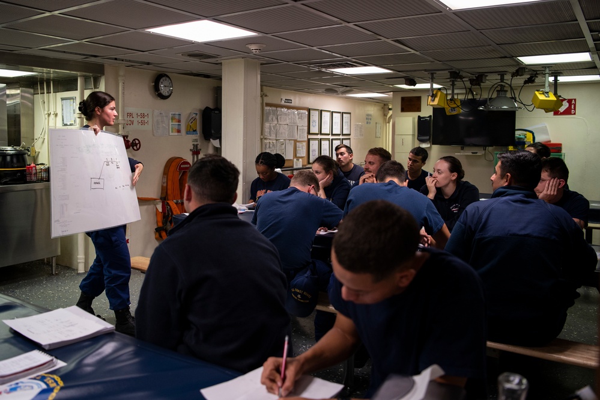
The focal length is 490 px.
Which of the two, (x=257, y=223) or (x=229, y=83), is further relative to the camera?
(x=229, y=83)

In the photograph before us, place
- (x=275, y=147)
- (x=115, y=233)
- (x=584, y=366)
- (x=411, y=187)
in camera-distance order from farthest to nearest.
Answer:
(x=275, y=147) > (x=411, y=187) > (x=115, y=233) > (x=584, y=366)

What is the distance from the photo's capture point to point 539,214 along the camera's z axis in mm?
2330

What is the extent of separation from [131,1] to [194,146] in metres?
3.59

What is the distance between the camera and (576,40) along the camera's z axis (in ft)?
13.4

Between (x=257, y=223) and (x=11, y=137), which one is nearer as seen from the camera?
(x=257, y=223)

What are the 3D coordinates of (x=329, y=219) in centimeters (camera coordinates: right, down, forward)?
(20, 14, 333)

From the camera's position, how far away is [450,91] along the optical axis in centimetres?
796

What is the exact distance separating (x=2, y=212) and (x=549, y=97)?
5.94 meters

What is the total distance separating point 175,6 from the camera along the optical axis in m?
3.16

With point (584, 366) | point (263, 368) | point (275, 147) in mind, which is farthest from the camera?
point (275, 147)

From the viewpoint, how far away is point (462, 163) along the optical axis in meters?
7.82

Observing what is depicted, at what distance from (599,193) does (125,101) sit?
21.4 feet

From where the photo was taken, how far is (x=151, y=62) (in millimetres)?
5422

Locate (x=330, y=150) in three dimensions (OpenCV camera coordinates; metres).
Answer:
(0.59, -0.95, 9.34)

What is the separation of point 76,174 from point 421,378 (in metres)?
3.22

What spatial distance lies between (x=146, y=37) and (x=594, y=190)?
635 centimetres

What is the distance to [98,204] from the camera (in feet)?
12.1

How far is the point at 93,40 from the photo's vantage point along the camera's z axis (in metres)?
4.20

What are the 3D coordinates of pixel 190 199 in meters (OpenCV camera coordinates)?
(-0.41, 0.00, 1.81)

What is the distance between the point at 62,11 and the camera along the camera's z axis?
3254 mm

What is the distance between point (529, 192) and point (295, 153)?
6.06 meters
